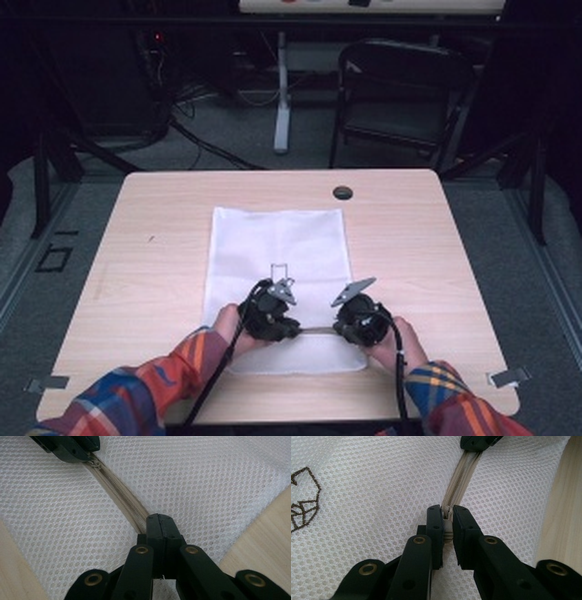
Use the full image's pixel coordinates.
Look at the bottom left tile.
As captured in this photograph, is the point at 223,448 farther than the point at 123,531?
Yes

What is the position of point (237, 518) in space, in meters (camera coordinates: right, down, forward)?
(0.076, 0.000, 0.121)

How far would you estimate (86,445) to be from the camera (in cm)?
12.8

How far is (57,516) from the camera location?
0.401 ft

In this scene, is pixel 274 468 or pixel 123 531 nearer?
pixel 123 531

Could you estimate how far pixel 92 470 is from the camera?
13.5cm

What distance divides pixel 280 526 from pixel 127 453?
0.468ft

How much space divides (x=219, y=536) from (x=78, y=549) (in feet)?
0.363

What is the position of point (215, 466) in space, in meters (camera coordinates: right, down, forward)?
(0.064, -0.047, 0.136)

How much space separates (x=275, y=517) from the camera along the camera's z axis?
12.0cm

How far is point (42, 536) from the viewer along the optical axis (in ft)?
0.386

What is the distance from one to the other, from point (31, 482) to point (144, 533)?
4.40 inches

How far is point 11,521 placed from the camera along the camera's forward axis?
0.389 feet

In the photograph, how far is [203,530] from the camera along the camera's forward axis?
119mm

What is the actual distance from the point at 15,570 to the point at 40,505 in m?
0.052

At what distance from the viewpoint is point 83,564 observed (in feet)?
0.348

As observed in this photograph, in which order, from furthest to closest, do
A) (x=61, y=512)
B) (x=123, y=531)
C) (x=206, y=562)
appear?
(x=61, y=512) > (x=123, y=531) > (x=206, y=562)

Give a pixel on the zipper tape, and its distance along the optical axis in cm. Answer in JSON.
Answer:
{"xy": [119, 499], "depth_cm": 11.2}
